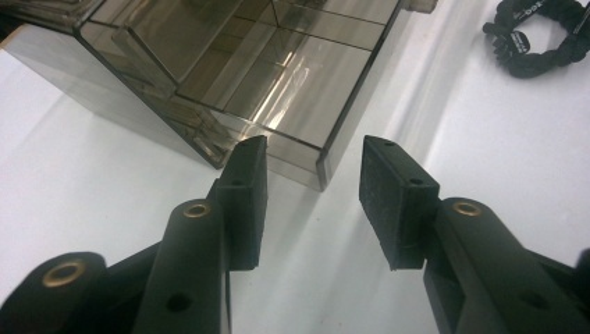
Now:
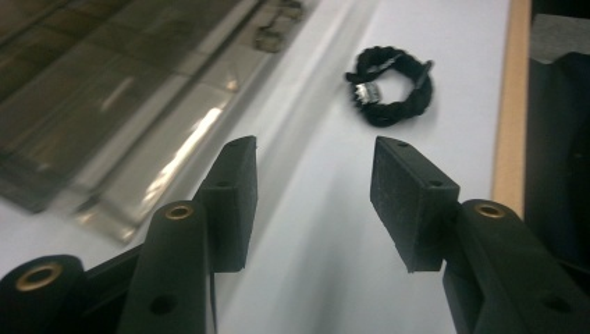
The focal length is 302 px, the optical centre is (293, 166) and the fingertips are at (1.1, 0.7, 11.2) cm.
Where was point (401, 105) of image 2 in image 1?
[555, 52]
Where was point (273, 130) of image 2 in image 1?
[411, 88]
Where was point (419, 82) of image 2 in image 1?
[579, 25]
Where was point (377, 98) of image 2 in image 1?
[525, 47]
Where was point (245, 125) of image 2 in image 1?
[383, 86]
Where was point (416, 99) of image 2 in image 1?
[576, 45]
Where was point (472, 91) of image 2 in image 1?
out of view
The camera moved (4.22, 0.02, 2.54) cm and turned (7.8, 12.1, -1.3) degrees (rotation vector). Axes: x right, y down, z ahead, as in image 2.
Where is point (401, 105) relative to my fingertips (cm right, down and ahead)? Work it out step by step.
In image 1: (555, 52)
Lens distortion: small
Corrected for the turn = (555, 52) rotated by (-7.8, -12.1, 1.3) degrees = (454, 113)
Disparity in x = 454 - 401 = 53 px
Pixels from centre = 454 - 293 = 161 px
Depth = (focal length * move right - pixels from centre * move ahead) / disparity = (302 * 4.22 - 161 * 2.54) / 53 = (1274.44 - 408.94) / 53 = 865.5 / 53 = 16.3 cm
Right of the camera = (x - centre x) * depth / focal length = (401 - 293) * 16.3 / 302 = 5.8 cm
Down from the camera = (y - centre y) * depth / focal length = (105 - 166) * 16.3 / 302 = -3.3 cm
From the fingertips = (right, down, depth) - fingertips = (5.8, -3.3, 16.3) - (1.1, 0.7, 11.2) = (4.7, -4.0, 5.1) cm
Between the fingers? no
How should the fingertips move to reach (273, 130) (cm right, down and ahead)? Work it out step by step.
In image 1: (411, 88)
Lens distortion: small
Corrected for the turn = (411, 88) rotated by (-7.8, -12.1, 1.3) degrees = (341, 136)
Disparity in x = 341 - 273 = 68 px
Pixels from centre = 341 - 293 = 48 px
Depth = (focal length * move right - pixels from centre * move ahead) / disparity = (302 * 4.22 - 48 * 2.54) / 68 = (1274.44 - 121.92) / 68 = 1152.52 / 68 = 16.9 cm
Right of the camera = (x - centre x) * depth / focal length = (273 - 293) * 16.9 / 302 = -1.1 cm
Down from the camera = (y - centre y) * depth / focal length = (130 - 166) * 16.9 / 302 = -2.0 cm
From the fingertips = (right, down, depth) - fingertips = (-1.1, -2.0, 16.9) - (1.1, 0.7, 11.2) = (-2.2, -2.7, 5.7) cm
Between the fingers? no
